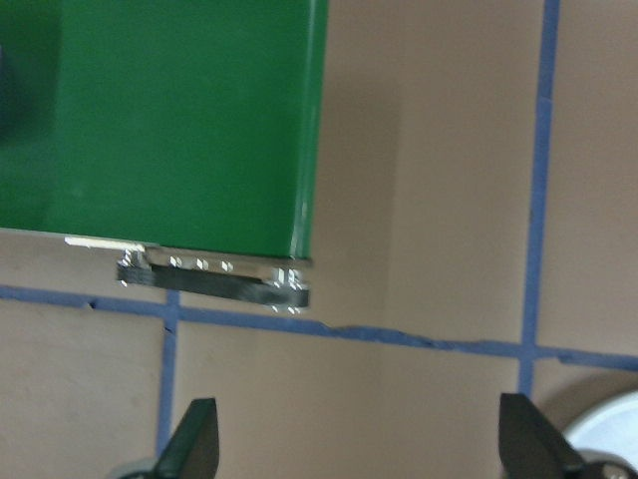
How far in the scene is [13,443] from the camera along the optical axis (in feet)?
1.101

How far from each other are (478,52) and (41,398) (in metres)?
0.393

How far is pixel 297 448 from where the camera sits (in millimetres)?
319

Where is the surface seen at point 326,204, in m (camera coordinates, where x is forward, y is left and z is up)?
(0.317, -0.002, 0.024)

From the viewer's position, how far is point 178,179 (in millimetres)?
257

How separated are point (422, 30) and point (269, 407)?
27.8 centimetres

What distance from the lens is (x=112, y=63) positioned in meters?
0.259

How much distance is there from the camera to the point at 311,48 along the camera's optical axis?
0.250m

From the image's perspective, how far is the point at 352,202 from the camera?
12.45 inches

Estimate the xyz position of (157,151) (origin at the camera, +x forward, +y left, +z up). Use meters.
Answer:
(0.257, 0.093, 0.049)

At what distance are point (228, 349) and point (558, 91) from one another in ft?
0.930

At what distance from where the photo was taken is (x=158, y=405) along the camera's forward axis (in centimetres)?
32.7

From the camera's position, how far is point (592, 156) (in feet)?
0.996

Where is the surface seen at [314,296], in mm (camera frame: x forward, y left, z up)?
(318, 6, -40)

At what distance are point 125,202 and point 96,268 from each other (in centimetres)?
9.7

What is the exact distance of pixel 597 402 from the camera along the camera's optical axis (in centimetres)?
30.3

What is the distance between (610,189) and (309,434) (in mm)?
260

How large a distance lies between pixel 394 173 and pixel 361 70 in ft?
0.242
